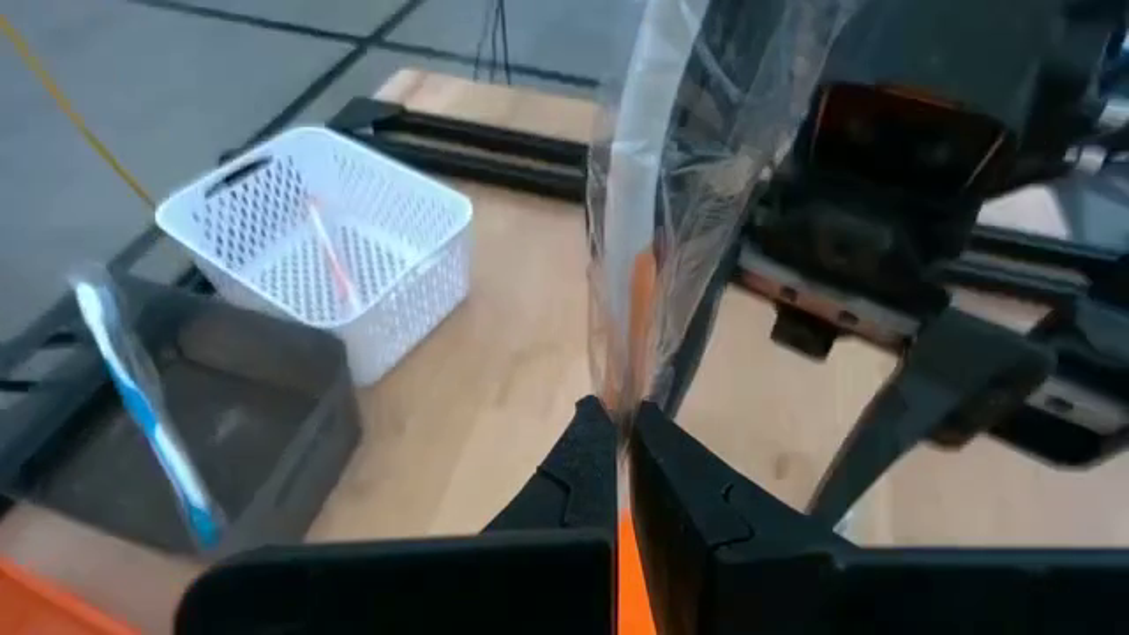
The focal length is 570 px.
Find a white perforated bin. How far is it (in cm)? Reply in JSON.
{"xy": [394, 214], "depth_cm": 48.9}
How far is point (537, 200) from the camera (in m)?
0.522
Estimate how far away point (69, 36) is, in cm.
226.2
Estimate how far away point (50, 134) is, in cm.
187.4
